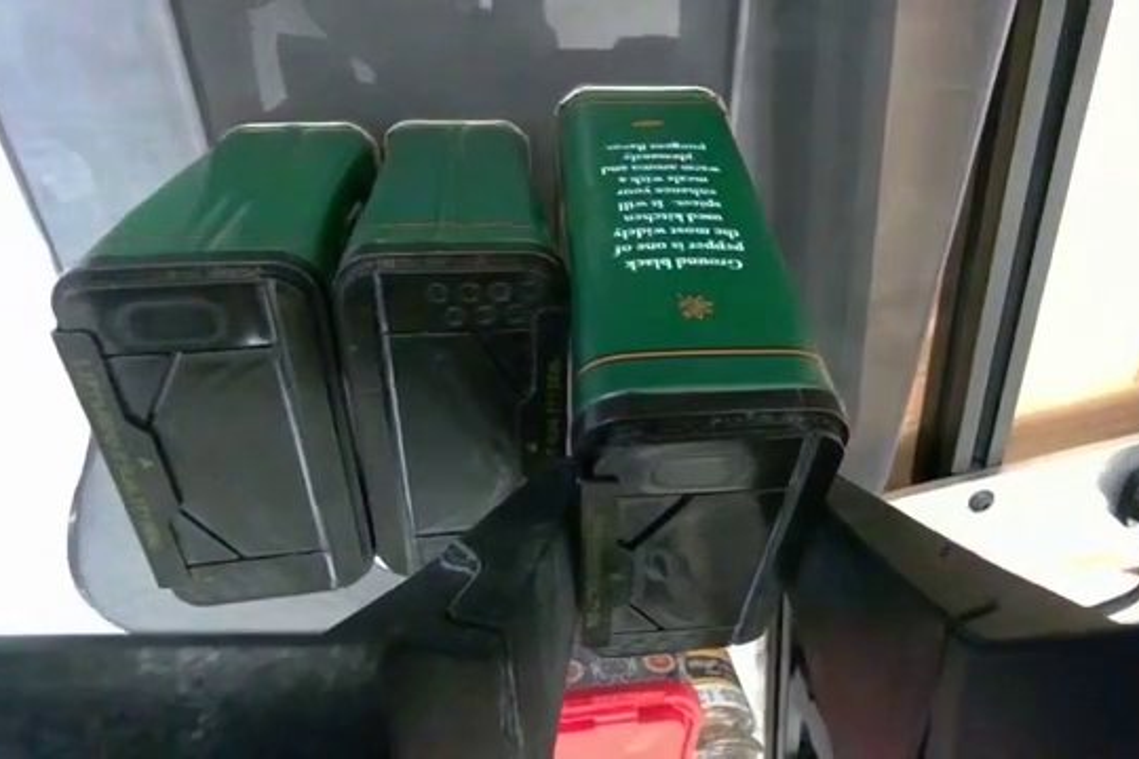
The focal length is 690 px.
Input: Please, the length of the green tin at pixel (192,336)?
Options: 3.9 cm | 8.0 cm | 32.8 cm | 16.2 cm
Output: 8.0 cm
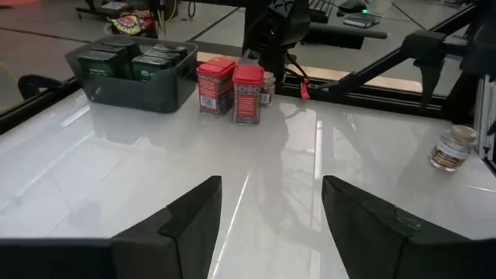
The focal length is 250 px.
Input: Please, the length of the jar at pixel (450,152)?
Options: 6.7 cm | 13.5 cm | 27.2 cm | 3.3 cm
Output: 6.7 cm
